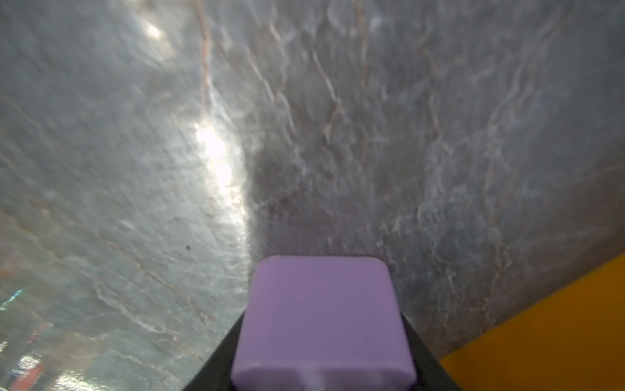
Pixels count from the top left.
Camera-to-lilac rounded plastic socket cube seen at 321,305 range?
Approximately 0.067 m.

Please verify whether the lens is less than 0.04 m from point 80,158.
Nope.

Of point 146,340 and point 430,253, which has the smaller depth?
Point 430,253.

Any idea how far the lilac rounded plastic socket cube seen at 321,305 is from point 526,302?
Approximately 0.097 m.

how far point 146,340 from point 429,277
Approximately 0.141 m.

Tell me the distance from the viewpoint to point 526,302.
Approximately 0.096 m.

